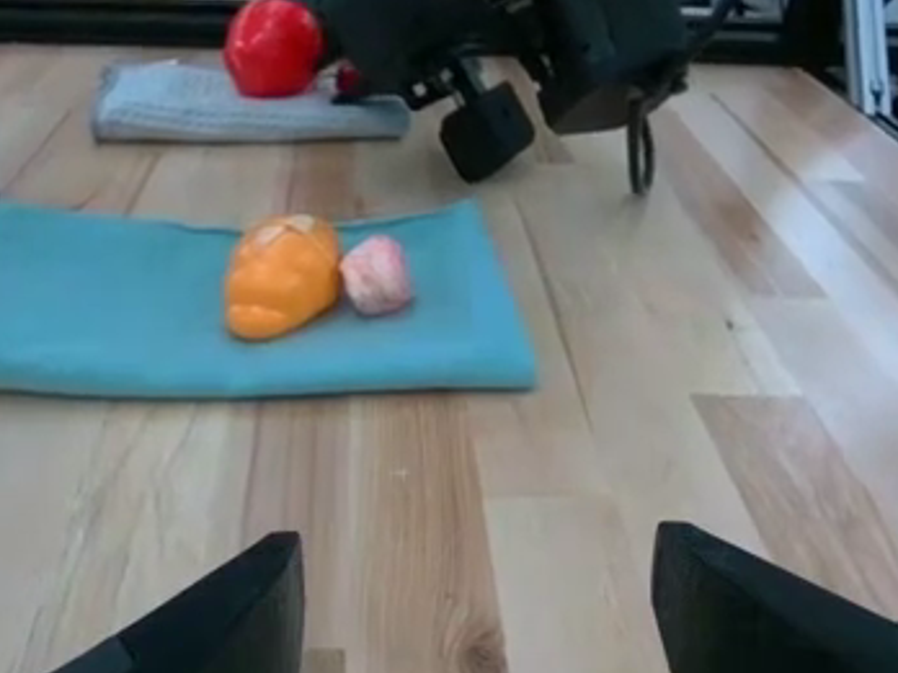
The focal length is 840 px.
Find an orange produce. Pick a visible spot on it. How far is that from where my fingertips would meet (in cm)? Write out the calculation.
Where the fingertips would meet: at (475, 564), depth ≈ 11.0 cm
Orange produce: at (282, 264), depth ≈ 32.3 cm
Ahead = object depth − fingertip depth = 32.3 − 11.0 = 21.3 cm
Right of the fingertips ≈ -5.5 cm
Down from the fingertips ≈ -7.9 cm
Total distance = √(ahead² + right² + down²) = √(21.3² + (-5.5)² + (-7.9)²) = 23.4 cm
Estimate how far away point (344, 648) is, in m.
0.23
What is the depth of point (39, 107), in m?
0.54
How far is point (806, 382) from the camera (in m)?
0.34
